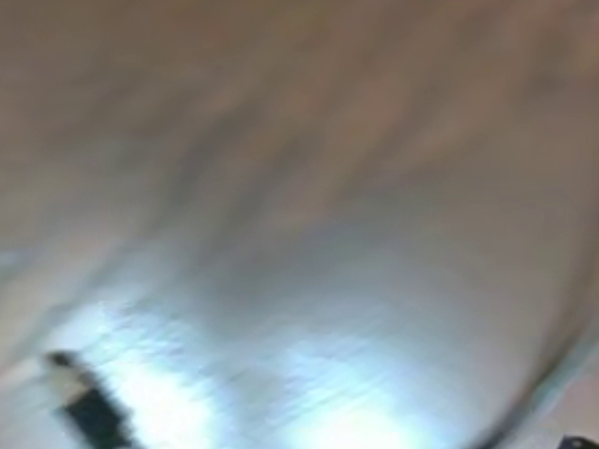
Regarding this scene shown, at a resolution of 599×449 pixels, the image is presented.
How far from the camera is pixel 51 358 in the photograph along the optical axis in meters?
0.24

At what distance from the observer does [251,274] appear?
23.8 cm

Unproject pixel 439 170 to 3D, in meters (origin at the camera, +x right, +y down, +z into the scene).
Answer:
(0.045, -0.018, 0.236)

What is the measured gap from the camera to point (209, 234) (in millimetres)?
230

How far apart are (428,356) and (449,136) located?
8.2cm

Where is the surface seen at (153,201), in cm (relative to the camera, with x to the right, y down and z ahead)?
(-4.9, -0.8, 22.3)

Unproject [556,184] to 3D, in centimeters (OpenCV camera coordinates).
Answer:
(8.5, -1.3, 24.6)

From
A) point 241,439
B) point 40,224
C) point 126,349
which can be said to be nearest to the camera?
point 40,224

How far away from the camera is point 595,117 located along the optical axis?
24.0 cm

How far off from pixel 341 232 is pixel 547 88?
0.08 meters

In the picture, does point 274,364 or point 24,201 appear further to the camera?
point 274,364

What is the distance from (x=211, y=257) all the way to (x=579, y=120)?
0.420 feet

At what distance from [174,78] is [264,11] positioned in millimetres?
34

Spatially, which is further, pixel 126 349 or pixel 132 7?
pixel 126 349

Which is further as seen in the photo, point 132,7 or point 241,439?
point 241,439

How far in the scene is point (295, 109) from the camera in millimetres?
221

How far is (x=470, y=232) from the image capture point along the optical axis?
0.25m

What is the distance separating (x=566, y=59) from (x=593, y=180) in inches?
1.70

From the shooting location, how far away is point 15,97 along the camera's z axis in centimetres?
20.4

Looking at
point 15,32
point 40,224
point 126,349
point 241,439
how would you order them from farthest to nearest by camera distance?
point 241,439 → point 126,349 → point 40,224 → point 15,32

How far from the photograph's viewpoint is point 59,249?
22.3cm

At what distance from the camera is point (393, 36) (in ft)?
0.72

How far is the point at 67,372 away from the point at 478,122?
0.548 ft
